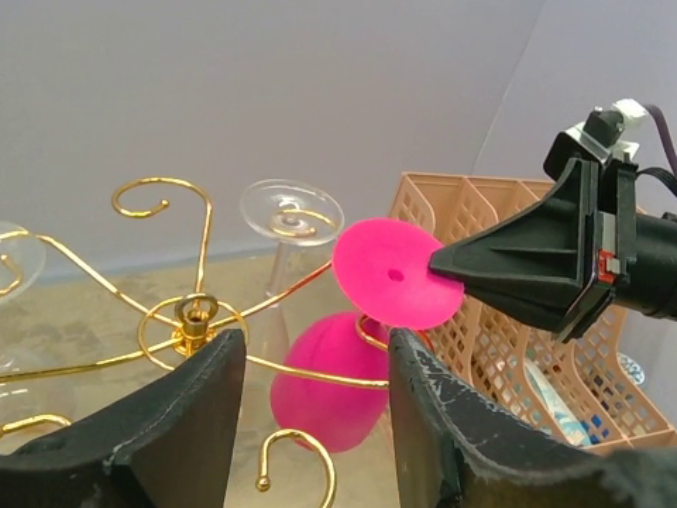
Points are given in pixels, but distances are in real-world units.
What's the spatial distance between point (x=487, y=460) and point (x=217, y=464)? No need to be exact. 66 mm
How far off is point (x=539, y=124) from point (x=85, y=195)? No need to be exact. 718 mm
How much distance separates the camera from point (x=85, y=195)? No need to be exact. 708 mm
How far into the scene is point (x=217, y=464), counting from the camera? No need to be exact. 112 mm
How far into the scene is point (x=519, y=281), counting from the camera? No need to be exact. 291 mm
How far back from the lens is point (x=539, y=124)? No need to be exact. 924 mm
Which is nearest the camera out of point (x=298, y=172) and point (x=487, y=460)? point (x=487, y=460)
